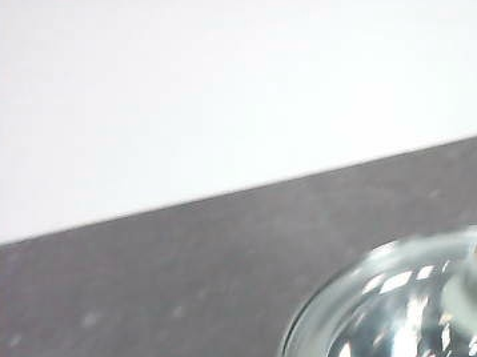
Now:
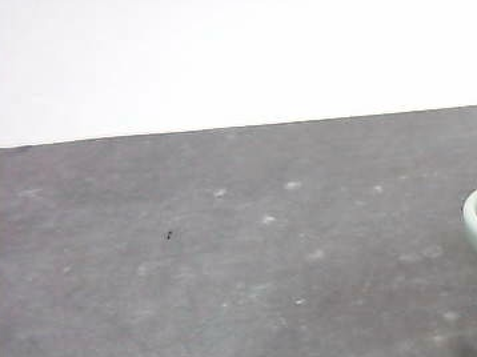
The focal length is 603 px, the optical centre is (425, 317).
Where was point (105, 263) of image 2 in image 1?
out of view
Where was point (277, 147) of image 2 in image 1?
[66, 266]
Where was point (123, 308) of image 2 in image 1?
out of view
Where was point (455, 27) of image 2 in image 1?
[229, 120]
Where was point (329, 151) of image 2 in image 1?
[123, 265]
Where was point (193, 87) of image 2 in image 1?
out of view
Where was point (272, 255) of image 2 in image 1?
out of view
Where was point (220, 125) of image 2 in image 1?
out of view
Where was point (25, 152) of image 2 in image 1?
out of view
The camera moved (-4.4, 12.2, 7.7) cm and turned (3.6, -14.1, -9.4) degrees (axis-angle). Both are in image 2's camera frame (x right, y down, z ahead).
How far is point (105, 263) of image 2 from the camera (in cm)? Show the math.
In image 1: out of view, so can't triangulate
Depth ≈ 44.6 cm
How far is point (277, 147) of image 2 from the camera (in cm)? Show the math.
In image 1: (66, 266)
Lens distortion: small
Without the rotation = (66, 266) rotated by (-3.6, 14.1, 9.4) degrees = (254, 267)
Shift in y = 267 − 147 = 120 px
Pixels from centre = 267 − 317 = -50 px
Depth = (focal length × move down − pixels from centre × move ahead) ÷ shift = (603 × 12.2 − (-50) × 7.7) ÷ 120 = (7356.6 − (-385)) ÷ 120 = 7741.6 ÷ 120 = 64.5 cm
